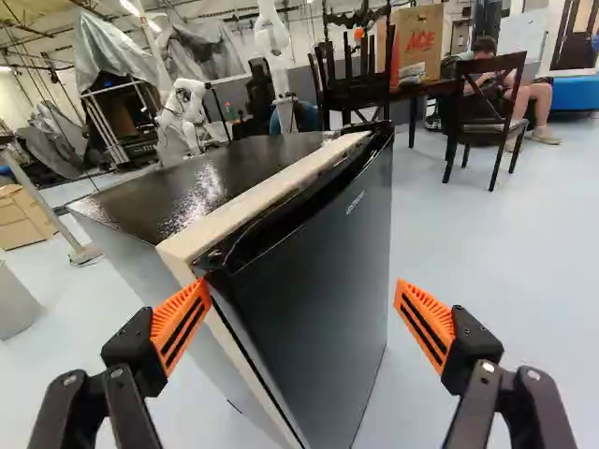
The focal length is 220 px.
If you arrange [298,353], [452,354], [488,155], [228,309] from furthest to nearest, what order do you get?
[488,155]
[298,353]
[228,309]
[452,354]

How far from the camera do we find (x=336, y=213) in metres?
0.286

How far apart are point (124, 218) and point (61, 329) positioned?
1.643 meters

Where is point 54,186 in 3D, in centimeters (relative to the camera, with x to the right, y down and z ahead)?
(-629.1, -116.0, 532.1)

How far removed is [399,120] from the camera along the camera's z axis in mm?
3649

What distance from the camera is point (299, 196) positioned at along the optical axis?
9.62 inches

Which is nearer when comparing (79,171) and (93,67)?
(93,67)

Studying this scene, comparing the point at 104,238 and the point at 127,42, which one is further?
the point at 127,42

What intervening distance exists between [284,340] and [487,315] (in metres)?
1.019

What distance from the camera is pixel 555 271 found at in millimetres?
1023

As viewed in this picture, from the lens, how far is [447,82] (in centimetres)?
183.0

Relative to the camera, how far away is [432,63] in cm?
216.4

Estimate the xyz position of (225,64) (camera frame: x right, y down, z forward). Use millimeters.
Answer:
(-1297, -2604, 3393)

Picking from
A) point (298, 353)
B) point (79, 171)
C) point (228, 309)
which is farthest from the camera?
point (79, 171)

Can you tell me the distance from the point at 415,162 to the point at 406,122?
5.216 feet

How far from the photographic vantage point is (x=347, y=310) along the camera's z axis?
1.298 feet

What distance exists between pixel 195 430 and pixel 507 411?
970 mm

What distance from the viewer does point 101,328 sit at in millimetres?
1191

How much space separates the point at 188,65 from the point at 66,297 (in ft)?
10.408

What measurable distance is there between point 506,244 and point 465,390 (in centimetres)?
152.6

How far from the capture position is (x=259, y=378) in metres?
0.277

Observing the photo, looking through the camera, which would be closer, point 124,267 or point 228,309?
point 228,309

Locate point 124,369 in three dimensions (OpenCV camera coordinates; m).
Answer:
(-0.082, 0.061, 0.098)
